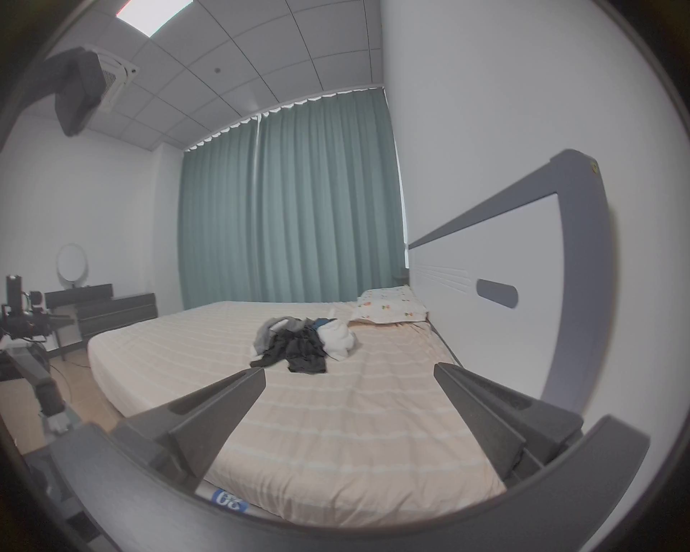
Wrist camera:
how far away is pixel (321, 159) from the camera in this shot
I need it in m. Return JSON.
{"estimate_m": 1.89}
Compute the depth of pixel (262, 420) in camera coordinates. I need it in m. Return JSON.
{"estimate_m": 0.35}
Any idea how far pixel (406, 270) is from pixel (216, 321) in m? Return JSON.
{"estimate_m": 1.61}
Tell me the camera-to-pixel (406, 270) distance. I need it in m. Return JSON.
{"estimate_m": 1.68}
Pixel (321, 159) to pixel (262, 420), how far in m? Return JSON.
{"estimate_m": 2.26}
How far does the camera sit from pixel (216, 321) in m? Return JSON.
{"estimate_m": 1.12}
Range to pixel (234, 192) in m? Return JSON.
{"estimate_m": 2.11}
